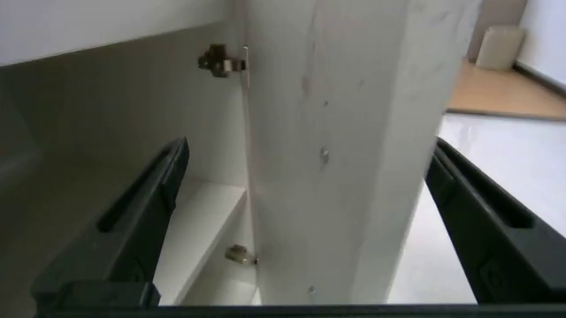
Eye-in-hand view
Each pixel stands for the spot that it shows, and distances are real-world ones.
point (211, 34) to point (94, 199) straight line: 366 mm.
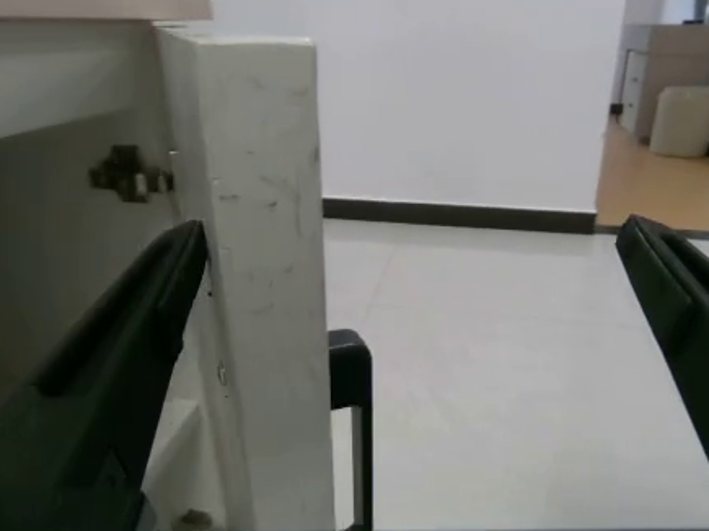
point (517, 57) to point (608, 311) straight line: 919 mm.
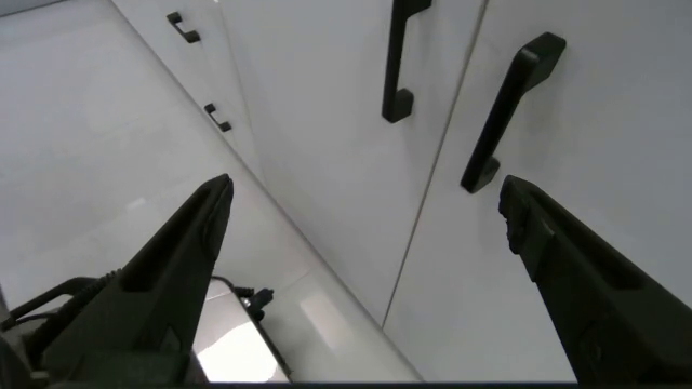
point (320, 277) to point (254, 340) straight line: 288 mm.
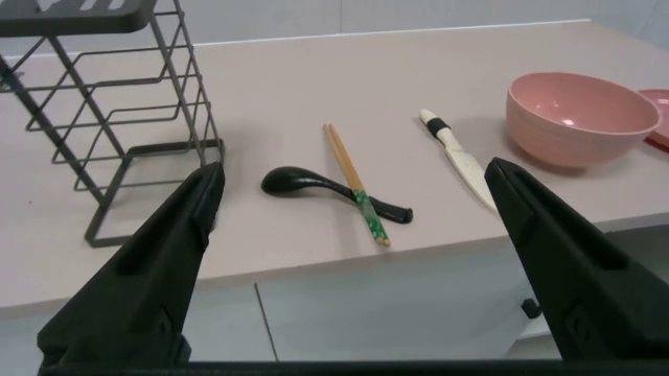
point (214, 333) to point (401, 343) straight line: 259 mm.
